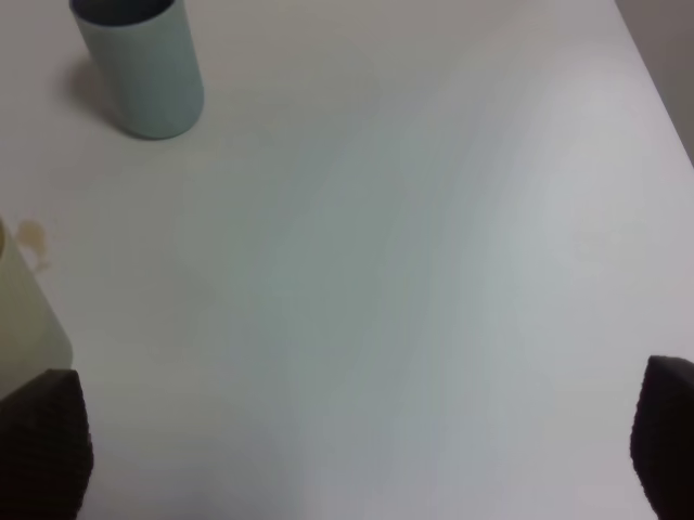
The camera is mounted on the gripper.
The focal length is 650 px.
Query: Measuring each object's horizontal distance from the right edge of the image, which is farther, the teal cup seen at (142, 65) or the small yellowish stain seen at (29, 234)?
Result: The small yellowish stain
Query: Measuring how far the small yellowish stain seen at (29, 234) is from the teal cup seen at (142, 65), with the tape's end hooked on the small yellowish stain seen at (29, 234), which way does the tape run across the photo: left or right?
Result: Right
